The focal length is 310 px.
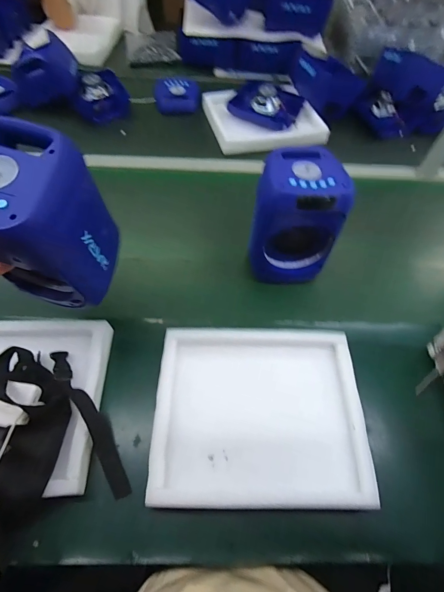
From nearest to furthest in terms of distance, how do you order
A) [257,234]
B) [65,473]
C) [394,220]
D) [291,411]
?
1. [65,473]
2. [291,411]
3. [257,234]
4. [394,220]

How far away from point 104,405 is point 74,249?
293mm

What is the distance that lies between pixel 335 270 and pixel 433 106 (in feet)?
2.316

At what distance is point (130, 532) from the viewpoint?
47.4cm

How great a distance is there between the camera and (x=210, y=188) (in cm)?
63.1

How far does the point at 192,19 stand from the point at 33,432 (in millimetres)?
1448

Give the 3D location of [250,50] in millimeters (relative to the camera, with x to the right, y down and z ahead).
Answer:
(112, -970, 1243)

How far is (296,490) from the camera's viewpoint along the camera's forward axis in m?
0.501

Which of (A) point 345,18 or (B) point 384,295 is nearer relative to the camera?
(B) point 384,295

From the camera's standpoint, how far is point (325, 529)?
48.9 cm

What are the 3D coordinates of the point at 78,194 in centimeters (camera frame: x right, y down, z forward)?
(-18.3, -12.9, 40.1)

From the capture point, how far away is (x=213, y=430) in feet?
1.769

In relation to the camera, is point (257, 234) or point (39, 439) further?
point (257, 234)

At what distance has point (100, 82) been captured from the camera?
107.4 cm

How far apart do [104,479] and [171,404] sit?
0.507ft

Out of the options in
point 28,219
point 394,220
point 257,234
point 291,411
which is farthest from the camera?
point 394,220

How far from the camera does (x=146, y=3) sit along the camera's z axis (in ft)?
4.811

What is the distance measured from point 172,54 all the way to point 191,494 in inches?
60.55

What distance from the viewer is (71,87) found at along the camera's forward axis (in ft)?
3.555

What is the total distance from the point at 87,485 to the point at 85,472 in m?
0.021

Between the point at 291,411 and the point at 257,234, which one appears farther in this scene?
the point at 257,234

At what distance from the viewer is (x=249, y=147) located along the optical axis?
0.994 meters

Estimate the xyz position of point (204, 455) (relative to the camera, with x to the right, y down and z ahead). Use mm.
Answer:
(-29, 262, 516)
